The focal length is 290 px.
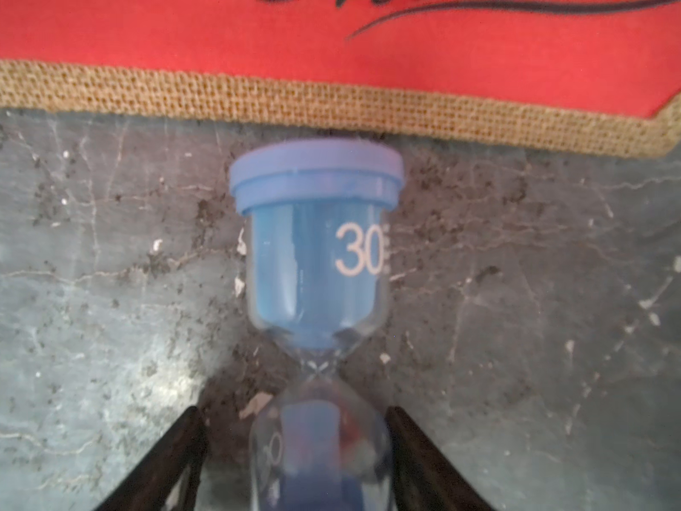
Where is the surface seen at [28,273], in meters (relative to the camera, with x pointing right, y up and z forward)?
(-0.102, -0.005, 0.080)

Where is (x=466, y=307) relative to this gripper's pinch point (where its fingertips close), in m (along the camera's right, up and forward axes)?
(0.056, 0.034, 0.012)

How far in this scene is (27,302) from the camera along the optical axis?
0.080m

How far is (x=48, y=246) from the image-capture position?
81 mm

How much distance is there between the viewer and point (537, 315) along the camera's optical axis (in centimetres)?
11.1

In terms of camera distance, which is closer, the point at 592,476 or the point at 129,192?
the point at 129,192

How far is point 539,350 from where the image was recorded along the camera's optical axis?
11.1 centimetres

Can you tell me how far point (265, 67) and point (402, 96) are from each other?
4.4 centimetres

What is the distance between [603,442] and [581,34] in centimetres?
12.4

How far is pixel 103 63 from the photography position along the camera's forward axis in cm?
7.8

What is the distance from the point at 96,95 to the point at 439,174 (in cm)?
11.4

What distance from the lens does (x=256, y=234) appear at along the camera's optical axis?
66 millimetres

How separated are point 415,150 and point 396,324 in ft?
0.184

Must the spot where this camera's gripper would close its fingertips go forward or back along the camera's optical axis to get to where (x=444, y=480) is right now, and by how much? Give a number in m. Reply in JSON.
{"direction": "back", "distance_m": 0.029}

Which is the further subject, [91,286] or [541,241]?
[541,241]

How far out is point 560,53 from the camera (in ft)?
0.298

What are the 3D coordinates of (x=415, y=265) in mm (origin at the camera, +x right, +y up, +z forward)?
(25, -3, 103)

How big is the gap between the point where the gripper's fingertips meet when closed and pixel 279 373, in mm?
16

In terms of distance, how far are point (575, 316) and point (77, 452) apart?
0.177 m

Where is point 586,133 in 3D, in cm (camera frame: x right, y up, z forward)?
(8.1, 3.8, 10.8)

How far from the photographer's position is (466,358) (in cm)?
10.7

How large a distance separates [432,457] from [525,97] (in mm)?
103

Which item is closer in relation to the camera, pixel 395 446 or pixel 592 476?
pixel 395 446

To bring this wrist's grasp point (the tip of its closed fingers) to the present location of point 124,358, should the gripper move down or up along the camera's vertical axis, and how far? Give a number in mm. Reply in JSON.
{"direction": "up", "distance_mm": 19}

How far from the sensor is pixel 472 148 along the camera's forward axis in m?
0.107
